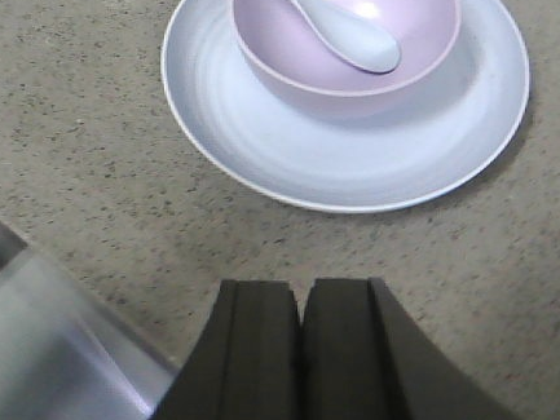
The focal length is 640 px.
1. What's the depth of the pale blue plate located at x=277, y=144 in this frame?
Approx. 0.381 m
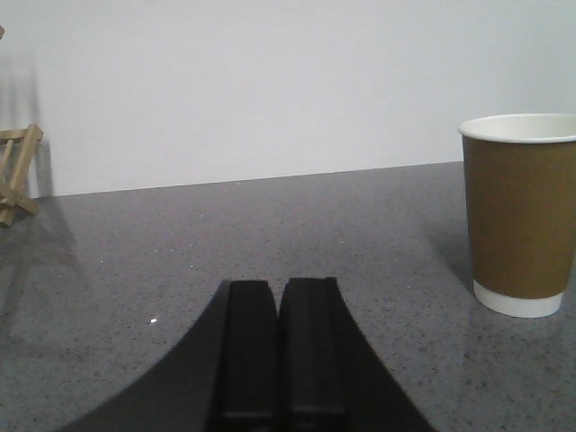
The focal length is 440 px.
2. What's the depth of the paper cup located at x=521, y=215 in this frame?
Approx. 0.281 m
